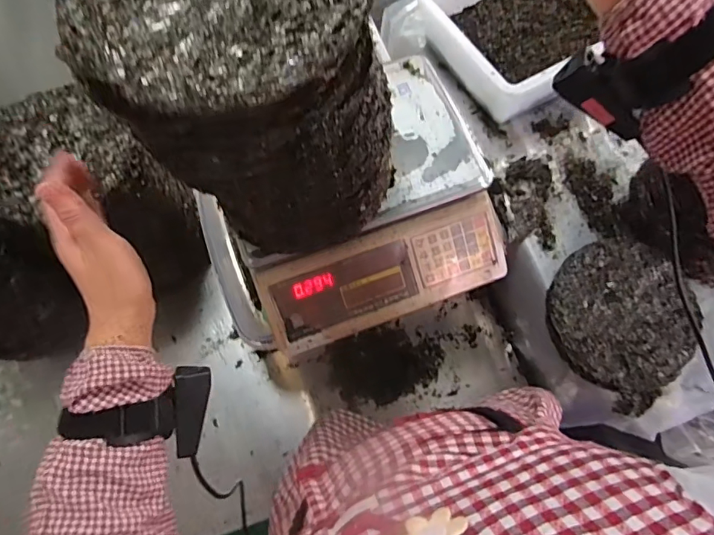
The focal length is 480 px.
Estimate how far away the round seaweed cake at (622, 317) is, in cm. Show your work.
Endpoints: (562, 263), (680, 373)
True size: about 22.3 cm
Size in the image = sqrt((680 - 562)^2 + (373 - 263)^2) = 161 px
Distance = focal length * true size / size in the image = 480 * 22.3 / 161 = 66.5 cm
